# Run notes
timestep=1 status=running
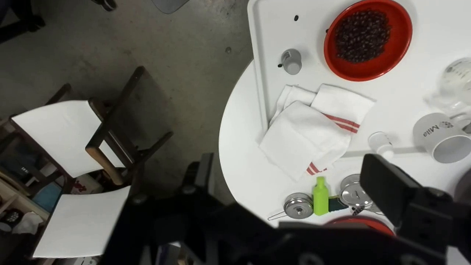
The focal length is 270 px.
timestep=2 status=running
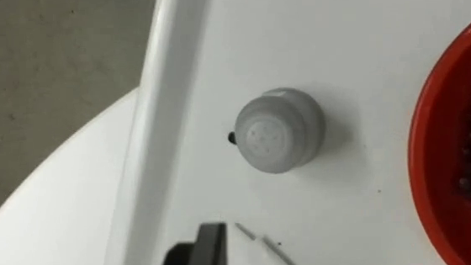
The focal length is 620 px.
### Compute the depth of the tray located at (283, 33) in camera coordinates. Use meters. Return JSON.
{"estimate_m": 0.35}

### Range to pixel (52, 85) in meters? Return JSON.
{"estimate_m": 1.22}

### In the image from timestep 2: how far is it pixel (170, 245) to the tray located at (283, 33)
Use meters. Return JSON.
{"estimate_m": 0.15}

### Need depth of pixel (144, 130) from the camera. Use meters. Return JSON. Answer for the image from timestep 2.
{"estimate_m": 0.36}

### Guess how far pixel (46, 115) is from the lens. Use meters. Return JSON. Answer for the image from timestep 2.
{"estimate_m": 1.23}

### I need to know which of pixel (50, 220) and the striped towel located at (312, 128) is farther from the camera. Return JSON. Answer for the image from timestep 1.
{"estimate": "pixel (50, 220)"}

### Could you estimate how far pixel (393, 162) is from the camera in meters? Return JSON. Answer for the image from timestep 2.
{"estimate_m": 0.34}

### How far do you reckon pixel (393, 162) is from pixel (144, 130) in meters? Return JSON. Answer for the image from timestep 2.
{"estimate_m": 0.14}

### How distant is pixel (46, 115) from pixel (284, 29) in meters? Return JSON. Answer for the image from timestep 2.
{"estimate_m": 0.96}

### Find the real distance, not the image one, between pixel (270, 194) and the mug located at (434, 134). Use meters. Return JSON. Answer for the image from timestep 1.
{"estimate_m": 0.47}

